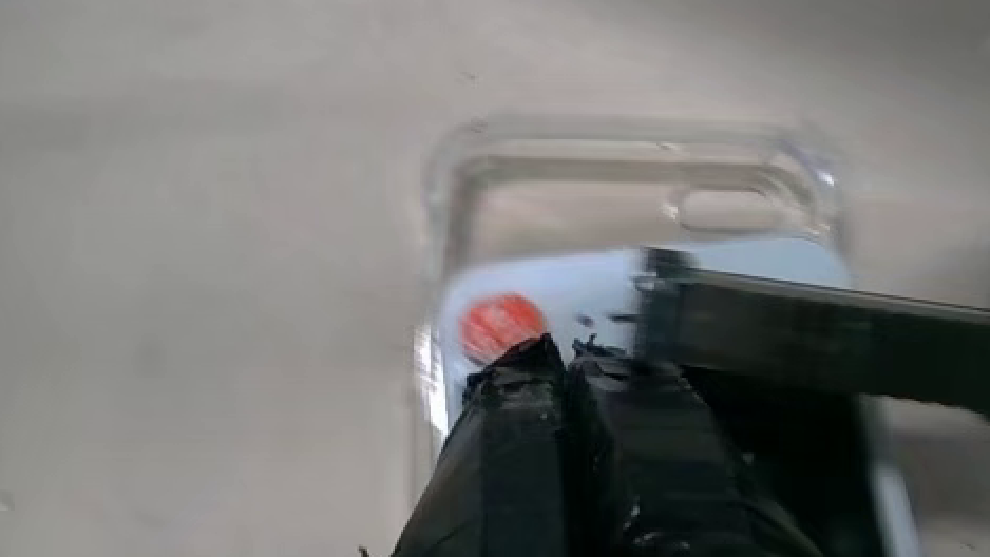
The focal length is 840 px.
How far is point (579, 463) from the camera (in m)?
0.07
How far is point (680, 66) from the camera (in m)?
0.13
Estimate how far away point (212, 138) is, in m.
0.12
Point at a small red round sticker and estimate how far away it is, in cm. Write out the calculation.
Pixel: (503, 319)
Edge pixels: (462, 343), (534, 303)
Apparent size = √((534 − 462)² + (343 − 303)²) = 82 px
True size ≈ 1.1 cm
Depth = focal length × true size / apparent size = 840 × 1.1 / 82 = 11.3 cm
